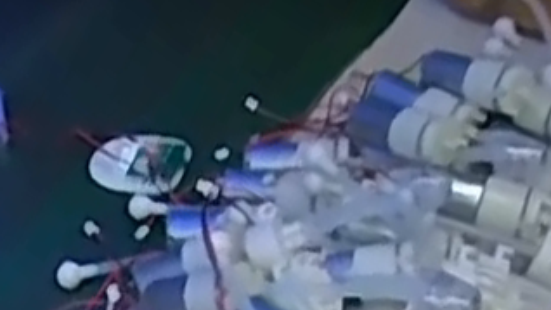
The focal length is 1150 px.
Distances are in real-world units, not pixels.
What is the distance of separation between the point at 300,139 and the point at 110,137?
12.5 centimetres

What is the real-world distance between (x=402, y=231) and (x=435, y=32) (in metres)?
0.259

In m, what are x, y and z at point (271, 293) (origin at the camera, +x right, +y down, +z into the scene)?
(-0.002, 0.060, 0.497)

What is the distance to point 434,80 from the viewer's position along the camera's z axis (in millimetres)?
651

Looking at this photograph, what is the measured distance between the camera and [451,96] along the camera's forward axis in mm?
625

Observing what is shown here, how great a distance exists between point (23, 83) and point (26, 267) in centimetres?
17.7

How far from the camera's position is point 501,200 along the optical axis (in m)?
0.575

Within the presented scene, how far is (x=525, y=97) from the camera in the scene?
627 mm

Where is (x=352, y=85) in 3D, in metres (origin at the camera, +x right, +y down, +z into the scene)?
(0.045, -0.040, 0.678)

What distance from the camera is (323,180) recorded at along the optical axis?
60.1 centimetres

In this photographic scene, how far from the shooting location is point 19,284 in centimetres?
61.1

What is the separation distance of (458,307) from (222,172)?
21.9 centimetres

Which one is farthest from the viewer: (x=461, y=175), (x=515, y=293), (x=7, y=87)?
(x=7, y=87)

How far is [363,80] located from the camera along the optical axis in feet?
2.207

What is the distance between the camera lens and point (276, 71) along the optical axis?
1200 millimetres

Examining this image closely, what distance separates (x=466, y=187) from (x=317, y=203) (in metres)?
0.077

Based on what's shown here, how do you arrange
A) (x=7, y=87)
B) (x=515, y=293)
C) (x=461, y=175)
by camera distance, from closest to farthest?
(x=515, y=293) → (x=461, y=175) → (x=7, y=87)

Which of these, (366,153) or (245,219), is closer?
(245,219)

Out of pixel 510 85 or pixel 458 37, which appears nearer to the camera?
pixel 510 85

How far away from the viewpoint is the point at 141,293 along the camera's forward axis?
56.1cm

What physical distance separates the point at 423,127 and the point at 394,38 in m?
0.206

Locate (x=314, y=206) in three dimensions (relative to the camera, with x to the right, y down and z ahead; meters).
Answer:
(0.020, 0.027, 0.609)
